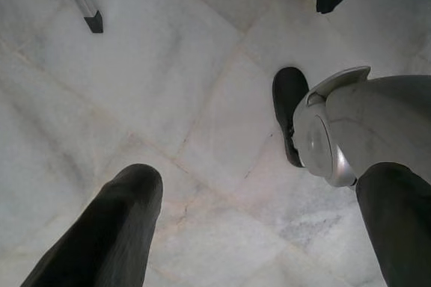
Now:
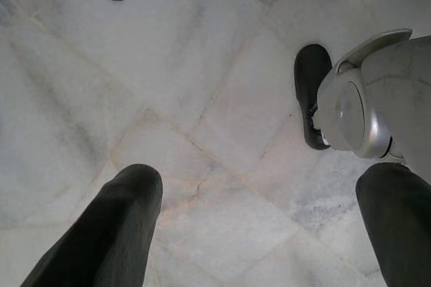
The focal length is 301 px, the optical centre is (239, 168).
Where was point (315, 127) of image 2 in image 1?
[295, 147]
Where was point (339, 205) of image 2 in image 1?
[324, 220]
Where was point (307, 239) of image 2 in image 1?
[295, 254]
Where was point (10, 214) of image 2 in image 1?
out of view
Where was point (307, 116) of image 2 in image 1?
[288, 137]
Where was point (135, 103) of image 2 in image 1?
[120, 130]
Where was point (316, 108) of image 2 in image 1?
[293, 131]
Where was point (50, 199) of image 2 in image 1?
[40, 227]
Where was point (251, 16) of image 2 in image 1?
[228, 43]
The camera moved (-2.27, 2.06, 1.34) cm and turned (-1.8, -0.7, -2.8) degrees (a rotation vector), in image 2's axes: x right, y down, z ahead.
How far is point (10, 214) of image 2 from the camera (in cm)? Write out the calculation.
Match in image 1: out of view, so can't triangulate
Depth ≈ 68.0 cm
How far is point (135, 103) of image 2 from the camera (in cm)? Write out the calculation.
Match in image 1: (120, 130)
Lens distortion: small
Without the rotation = (120, 130) rotated by (1.8, 0.7, 2.8) degrees = (126, 115)
Parallax in y = 115 − 103 = 12 px
Pixels from centre = 115 − 168 = -53 px
Depth = (focal length × move down − pixels from centre × move ahead) / parallax = (301 × 2.06 − (-53) × 1.34) / 12 = (620.06 − (-71.02)) / 12 = 691.08 / 12 = 57.6 cm
